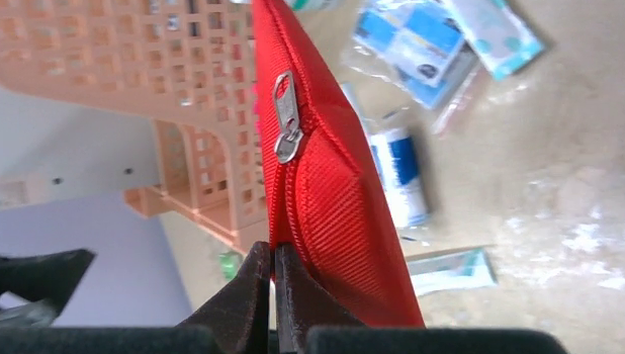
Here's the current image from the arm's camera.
is the point at (x=540, y=261) further away than 0.2 m from cam
Answer:
Yes
What depth would a depth sensor at the camera report for the point at (x=337, y=204) in meters?
Answer:
0.130 m from the camera.
The point at (x=82, y=165) and the point at (x=176, y=249): which of them is farther from the lens?
Answer:
The point at (x=176, y=249), by depth.
what is distance of the point at (x=477, y=227) to the camera
I need it in meters.
Answer:
Its depth is about 0.353 m.
How far off is the point at (x=477, y=227) from the point at (x=176, y=249) in meters?
Answer:
roughly 0.611 m
